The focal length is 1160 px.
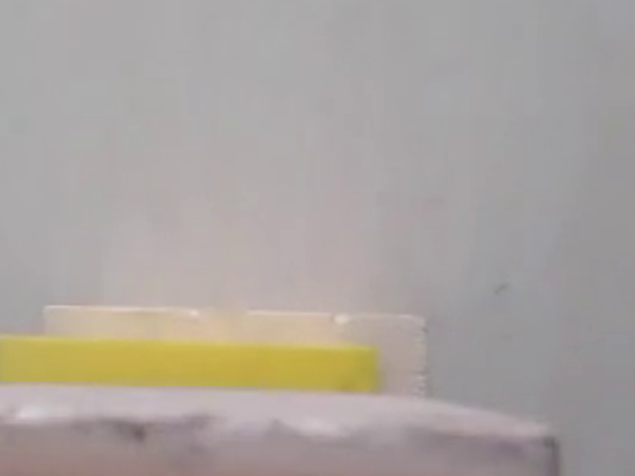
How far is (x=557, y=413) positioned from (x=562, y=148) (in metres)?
0.072

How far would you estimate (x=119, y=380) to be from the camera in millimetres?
175

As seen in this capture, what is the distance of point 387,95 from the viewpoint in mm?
325

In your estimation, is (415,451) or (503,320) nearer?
(415,451)

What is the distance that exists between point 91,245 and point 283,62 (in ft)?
0.240

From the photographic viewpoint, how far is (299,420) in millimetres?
87

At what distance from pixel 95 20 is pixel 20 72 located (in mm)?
26

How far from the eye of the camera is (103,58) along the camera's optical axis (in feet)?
1.058

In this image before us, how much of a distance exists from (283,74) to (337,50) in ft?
0.054

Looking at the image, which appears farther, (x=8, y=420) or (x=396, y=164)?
(x=396, y=164)

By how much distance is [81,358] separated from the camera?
0.575ft

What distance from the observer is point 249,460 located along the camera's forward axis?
85mm

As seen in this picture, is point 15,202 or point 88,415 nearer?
point 88,415

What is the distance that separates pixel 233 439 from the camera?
0.085m

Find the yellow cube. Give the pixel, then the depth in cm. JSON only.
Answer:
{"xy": [185, 361], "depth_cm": 17.6}

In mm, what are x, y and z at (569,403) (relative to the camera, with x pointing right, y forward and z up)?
(67, 317, -44)

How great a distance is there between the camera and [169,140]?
0.321 metres

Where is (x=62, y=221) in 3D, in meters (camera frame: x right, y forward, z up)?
(-0.070, 0.316, 0.005)
